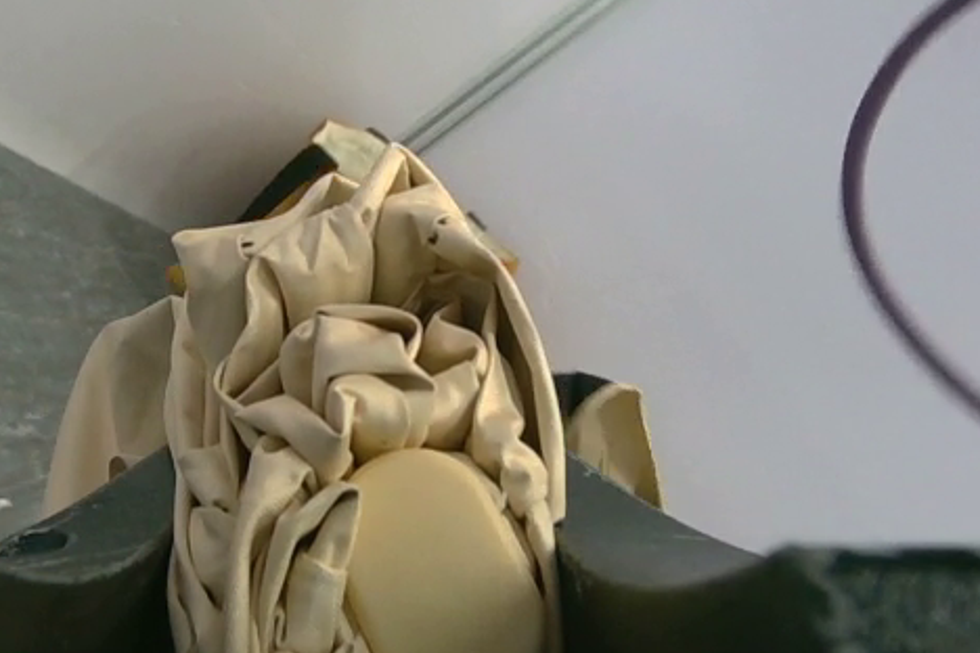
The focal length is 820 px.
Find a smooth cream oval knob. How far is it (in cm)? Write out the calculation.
Location: (449, 584)
Edge pixels: (351, 607), (532, 565)
Apparent size = sqrt((532 - 351)^2 + (607 - 565)^2) = 186 px
True size ≈ 1.8 cm
Depth = focal length * true size / apparent size = 820 * 1.8 / 186 = 7.9 cm
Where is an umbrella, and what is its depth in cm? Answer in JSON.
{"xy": [336, 411], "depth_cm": 8.5}
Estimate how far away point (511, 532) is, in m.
0.081
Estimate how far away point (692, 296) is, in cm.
85.3
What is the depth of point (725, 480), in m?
0.793
